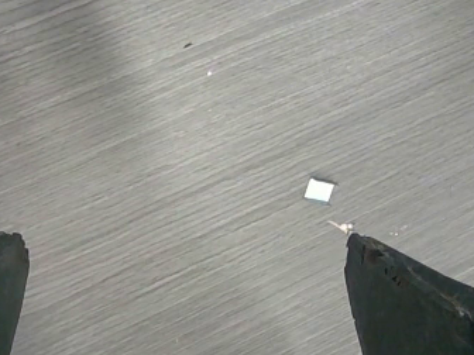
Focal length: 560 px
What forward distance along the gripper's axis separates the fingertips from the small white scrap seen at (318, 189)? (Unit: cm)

11.0

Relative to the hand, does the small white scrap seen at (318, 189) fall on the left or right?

right

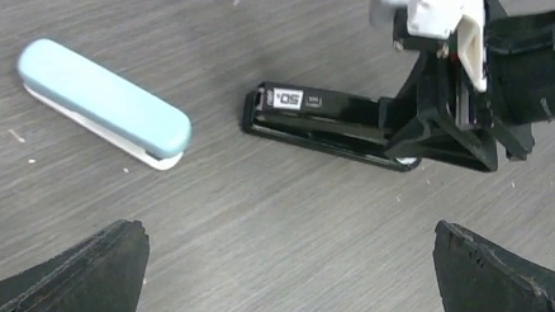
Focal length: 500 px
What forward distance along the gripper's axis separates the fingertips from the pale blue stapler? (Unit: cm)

12.6

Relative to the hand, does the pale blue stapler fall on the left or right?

left

